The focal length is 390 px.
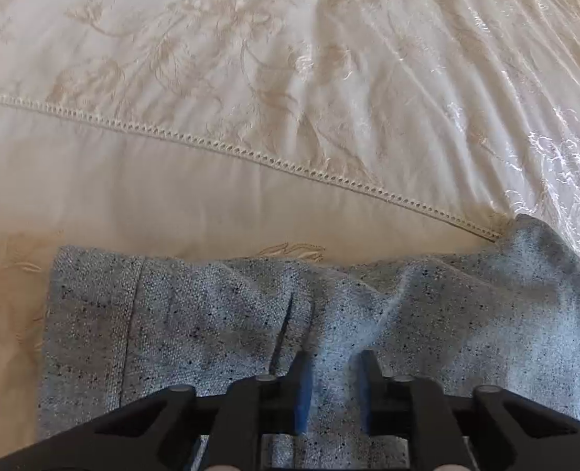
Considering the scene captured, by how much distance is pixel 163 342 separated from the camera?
0.482ft

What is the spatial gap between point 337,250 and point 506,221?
0.448ft

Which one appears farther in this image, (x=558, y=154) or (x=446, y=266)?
(x=558, y=154)

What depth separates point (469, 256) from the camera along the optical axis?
22.0cm

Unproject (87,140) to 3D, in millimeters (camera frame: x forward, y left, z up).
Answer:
(221, 130, 62)

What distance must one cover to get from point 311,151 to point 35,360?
0.665ft

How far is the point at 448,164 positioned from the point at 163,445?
259 millimetres

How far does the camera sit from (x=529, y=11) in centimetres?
46.2

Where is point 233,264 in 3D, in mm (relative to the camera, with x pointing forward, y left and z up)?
(178, 26, -13)

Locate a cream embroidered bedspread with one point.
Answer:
(335, 84)

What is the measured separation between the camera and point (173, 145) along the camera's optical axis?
23.0 cm

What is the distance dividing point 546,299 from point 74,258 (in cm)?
27.6

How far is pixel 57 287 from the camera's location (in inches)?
5.63

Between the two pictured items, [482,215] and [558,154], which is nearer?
[482,215]

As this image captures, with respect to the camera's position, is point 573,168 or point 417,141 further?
point 573,168

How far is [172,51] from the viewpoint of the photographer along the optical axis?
0.26 m

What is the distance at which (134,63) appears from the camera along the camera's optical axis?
250mm

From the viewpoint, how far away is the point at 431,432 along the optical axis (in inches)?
2.68
